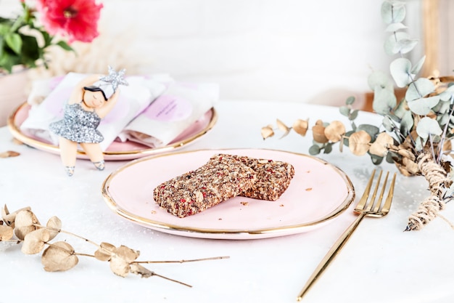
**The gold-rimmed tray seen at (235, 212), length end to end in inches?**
8.6 inches

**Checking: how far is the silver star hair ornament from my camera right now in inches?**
35.4 inches

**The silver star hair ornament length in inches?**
1.1 inches

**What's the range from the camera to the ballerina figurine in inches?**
35.8 inches

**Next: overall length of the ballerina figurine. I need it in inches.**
4.5 inches

